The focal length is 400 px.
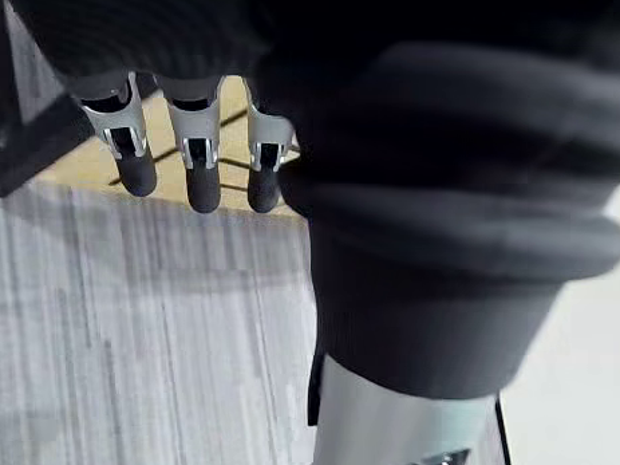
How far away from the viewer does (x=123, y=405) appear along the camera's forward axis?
68.5 cm

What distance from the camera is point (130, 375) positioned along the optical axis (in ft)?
2.321

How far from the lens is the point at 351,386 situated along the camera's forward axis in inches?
2.59

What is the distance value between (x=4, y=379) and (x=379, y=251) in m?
0.704

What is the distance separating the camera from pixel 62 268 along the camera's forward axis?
652 mm

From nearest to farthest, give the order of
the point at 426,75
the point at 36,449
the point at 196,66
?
1. the point at 426,75
2. the point at 196,66
3. the point at 36,449

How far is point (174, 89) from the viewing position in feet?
0.384

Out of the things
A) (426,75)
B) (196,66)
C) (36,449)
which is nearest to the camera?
(426,75)

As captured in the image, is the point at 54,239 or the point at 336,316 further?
the point at 54,239

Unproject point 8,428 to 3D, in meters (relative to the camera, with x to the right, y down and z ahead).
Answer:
(-0.437, 0.283, 0.537)

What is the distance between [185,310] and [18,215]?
14.06 inches

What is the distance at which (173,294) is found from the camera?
82.6 centimetres

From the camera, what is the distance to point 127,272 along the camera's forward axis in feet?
2.457

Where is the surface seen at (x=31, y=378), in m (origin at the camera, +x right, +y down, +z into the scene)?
(-0.427, 0.223, 0.576)

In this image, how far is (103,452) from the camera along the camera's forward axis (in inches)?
25.10

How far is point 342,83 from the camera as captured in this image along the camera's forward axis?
0.177 feet

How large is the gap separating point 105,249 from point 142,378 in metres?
0.252

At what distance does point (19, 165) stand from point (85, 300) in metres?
0.247

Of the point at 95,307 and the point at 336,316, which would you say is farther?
the point at 95,307

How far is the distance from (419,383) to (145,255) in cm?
80.9

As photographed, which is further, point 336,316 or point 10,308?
point 10,308

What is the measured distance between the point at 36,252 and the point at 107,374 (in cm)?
23.9

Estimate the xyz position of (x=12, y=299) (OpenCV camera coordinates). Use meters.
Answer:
(-0.455, 0.102, 0.580)
